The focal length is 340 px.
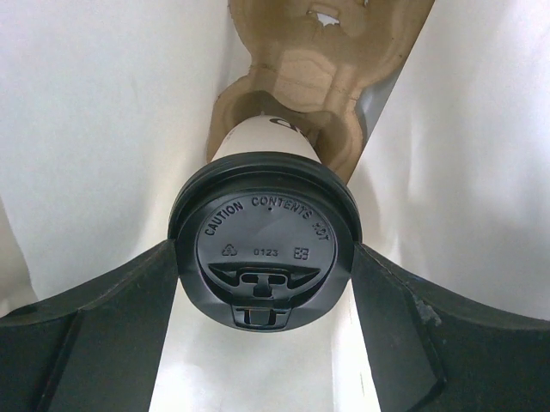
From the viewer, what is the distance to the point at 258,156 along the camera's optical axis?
0.416ft

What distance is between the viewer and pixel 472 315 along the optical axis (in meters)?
0.072

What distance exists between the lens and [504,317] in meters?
0.072

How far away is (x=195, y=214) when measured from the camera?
0.411ft

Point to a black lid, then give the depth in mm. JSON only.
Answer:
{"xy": [262, 236], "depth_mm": 132}

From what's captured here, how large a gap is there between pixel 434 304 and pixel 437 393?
0.019 meters

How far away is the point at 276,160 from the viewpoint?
126 millimetres

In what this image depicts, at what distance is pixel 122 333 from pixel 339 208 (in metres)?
0.085

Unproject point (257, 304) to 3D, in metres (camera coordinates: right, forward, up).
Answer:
(-0.005, 0.147, -0.042)

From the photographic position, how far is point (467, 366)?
0.202 ft

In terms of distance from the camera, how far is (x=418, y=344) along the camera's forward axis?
0.269 ft

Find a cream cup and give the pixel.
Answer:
[259,142]

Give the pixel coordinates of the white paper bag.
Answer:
[104,129]

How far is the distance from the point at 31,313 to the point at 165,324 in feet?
0.206

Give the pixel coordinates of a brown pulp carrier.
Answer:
(322, 51)

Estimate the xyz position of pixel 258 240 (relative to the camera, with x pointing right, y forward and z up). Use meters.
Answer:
(-0.004, 0.133, -0.012)

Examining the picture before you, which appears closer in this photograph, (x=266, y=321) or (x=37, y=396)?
(x=37, y=396)

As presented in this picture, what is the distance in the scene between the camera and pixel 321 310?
15.0 centimetres

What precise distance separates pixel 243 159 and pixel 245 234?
29 millimetres

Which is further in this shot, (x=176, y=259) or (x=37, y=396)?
(x=176, y=259)

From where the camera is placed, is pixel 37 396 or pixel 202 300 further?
pixel 202 300
